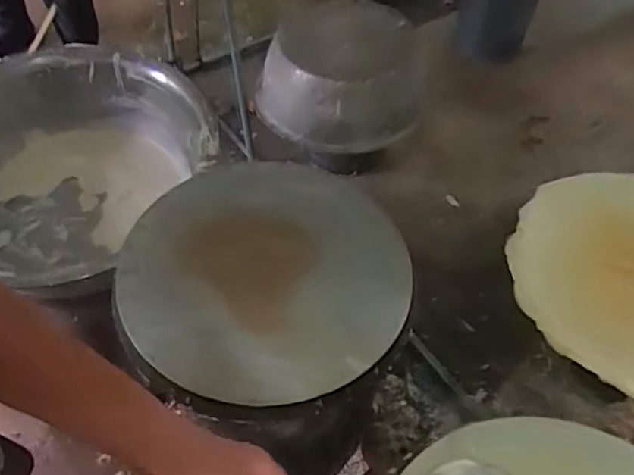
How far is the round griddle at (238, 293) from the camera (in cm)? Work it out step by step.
Edge pixels: (113, 284), (412, 284)
Actual span ≈ 41.4 cm
Span in pixels = 412 - 113 = 299 px
Focal length ≈ 580 px
Distance from the camera = focal length × actual span / span in pixels = 580 × 41.4 / 299 = 80.3 cm
